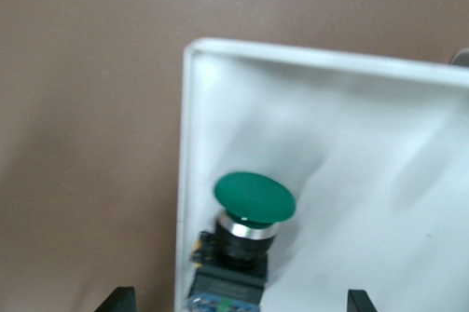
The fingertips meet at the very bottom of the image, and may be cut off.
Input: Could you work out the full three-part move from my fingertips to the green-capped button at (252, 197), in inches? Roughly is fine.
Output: 0 right, then 2 up, then 0 forward
